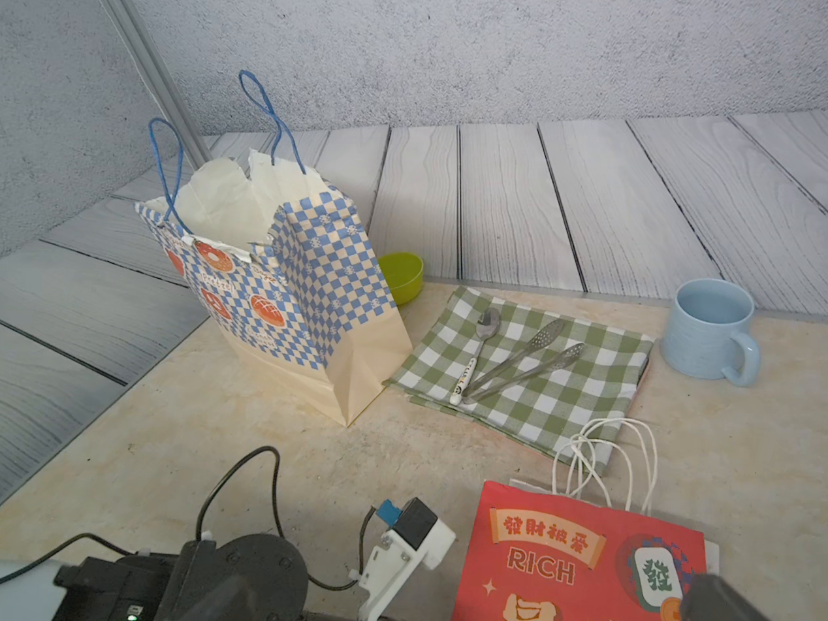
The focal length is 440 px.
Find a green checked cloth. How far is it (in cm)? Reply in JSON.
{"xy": [541, 411], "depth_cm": 52.9}
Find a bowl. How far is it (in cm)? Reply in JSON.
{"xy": [401, 267], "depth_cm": 76.7}
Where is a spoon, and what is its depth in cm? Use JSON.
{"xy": [488, 324], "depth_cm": 64.5}
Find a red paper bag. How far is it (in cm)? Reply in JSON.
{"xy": [575, 580], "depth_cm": 38.6}
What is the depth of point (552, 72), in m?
0.58
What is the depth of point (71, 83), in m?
0.65
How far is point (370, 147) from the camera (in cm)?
72.4
